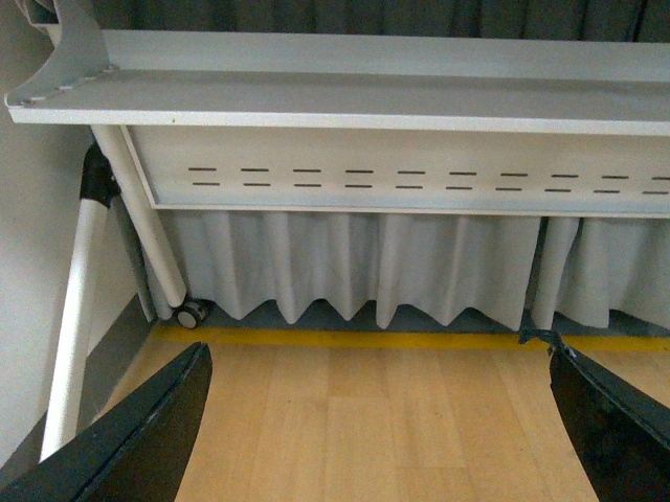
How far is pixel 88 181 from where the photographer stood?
2.133 ft

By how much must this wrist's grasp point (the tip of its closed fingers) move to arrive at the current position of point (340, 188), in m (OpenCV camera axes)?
(0.002, -0.142, 0.641)

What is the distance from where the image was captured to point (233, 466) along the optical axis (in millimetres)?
661

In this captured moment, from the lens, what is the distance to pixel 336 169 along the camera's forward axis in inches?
28.30

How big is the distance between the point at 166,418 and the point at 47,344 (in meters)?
0.69

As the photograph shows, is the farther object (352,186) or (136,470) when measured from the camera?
(352,186)

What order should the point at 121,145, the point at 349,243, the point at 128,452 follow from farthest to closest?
the point at 349,243 → the point at 121,145 → the point at 128,452

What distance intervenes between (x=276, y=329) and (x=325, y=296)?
128 millimetres

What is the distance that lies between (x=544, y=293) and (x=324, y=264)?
461 mm

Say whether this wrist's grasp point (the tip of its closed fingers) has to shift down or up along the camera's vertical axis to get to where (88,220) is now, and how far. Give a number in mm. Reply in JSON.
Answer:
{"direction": "up", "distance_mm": 78}

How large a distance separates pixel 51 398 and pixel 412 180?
626mm

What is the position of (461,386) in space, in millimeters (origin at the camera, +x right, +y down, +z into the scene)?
(244, 250, 802)

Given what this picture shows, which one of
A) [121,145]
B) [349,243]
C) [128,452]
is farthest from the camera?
[349,243]

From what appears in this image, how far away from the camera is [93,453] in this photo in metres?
0.07

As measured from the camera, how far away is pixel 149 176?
70.3 cm

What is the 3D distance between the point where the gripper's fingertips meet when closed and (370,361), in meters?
0.78

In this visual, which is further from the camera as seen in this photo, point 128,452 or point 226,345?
point 226,345

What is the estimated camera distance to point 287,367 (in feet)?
2.73

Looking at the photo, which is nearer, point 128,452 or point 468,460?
point 128,452

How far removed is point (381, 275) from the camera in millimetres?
852

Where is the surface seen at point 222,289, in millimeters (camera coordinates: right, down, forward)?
(-235, 67, 875)

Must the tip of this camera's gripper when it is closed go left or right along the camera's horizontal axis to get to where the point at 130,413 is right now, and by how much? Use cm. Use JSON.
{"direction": "left", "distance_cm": 4.5}

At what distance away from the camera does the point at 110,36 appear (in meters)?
0.66

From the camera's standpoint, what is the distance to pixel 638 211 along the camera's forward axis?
2.451 feet

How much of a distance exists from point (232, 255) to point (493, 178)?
1.658 feet

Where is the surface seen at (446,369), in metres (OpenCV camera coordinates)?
(0.224, 0.226, 0.835)

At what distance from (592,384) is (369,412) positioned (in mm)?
720
